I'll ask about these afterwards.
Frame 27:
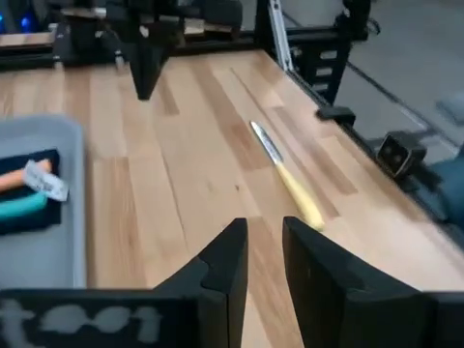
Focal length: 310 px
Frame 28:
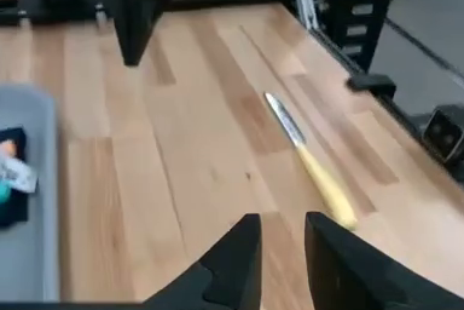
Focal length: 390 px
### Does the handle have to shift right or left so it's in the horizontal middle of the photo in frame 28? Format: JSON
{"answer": "left"}

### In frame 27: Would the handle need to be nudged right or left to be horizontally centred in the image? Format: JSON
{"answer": "left"}

